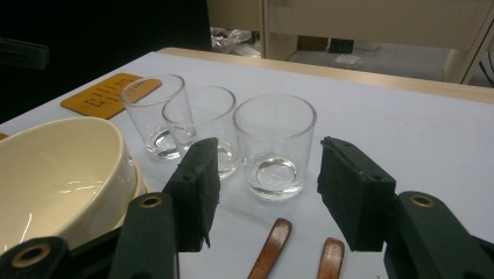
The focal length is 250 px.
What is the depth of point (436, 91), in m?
0.423
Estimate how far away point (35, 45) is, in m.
0.289
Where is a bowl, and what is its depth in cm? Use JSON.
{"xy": [72, 183], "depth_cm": 20.5}
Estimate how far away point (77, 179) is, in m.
0.206
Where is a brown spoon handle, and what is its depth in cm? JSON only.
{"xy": [333, 250], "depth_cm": 20.4}
